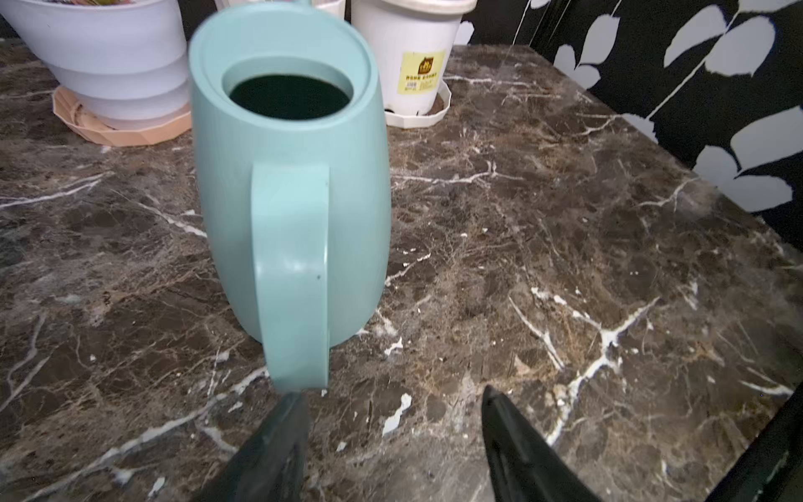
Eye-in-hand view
depth reading for the pale teal plastic watering can at x=294, y=180 = 0.109 m
horizontal and vertical fingertip correction for the pale teal plastic watering can at x=294, y=180 = Left: 0.039 m, up: 0.059 m
